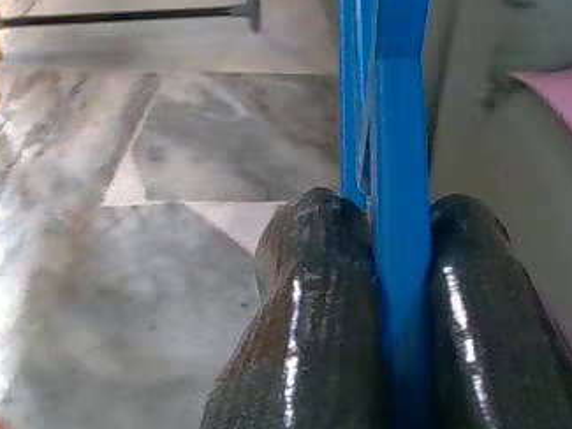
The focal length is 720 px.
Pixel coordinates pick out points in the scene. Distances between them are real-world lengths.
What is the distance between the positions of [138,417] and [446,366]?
0.833 metres

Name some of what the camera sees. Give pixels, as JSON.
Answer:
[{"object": "blue hanger bar", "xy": [386, 48]}]

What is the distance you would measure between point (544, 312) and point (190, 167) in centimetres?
104.6

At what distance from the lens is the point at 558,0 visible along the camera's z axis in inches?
21.65

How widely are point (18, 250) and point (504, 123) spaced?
2.264ft

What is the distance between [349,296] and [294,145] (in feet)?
3.514

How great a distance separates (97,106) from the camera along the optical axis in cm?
118.5

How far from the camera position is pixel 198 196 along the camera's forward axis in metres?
1.060

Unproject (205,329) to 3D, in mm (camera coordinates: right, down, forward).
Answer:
(-102, 146, 918)

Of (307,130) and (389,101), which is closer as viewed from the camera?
(389,101)

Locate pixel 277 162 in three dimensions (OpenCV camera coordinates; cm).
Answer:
(-1.3, -8.1, 110.7)

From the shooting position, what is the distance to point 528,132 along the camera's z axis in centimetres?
56.8

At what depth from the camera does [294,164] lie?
3.622 feet

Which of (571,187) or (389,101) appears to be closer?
(389,101)

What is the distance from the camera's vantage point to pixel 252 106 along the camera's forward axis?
1.191m

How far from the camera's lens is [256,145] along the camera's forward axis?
1.132 m

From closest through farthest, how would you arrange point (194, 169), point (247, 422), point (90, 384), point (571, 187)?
point (247, 422) < point (571, 187) < point (90, 384) < point (194, 169)

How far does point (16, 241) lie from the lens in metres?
1.005
